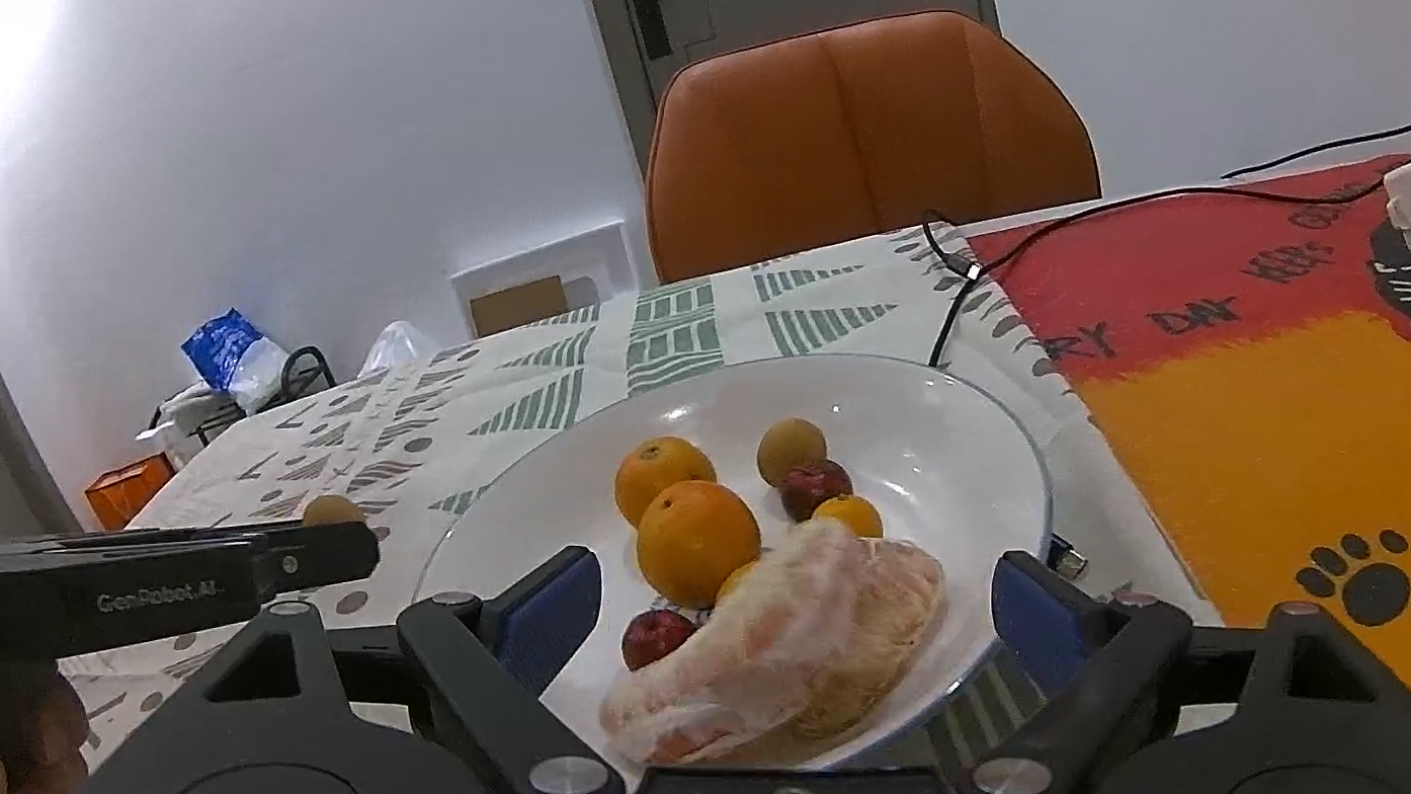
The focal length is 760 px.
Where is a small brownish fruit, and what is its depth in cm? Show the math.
Position in the image: (791, 443)
Edges: (758, 467), (818, 428)
Apparent size = √((818 − 758)² + (467 − 428)²) = 72 px
Physical size ≈ 2.6 cm
Distance from the camera = focal length × physical size / apparent size = 760 × 2.6 / 72 = 27.4 cm
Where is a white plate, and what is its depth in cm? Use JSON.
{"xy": [948, 466], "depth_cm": 24.3}
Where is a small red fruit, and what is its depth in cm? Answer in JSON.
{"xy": [656, 635], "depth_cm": 20.4}
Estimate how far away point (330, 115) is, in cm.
149.5
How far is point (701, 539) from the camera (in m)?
0.223
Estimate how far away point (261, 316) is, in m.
1.675
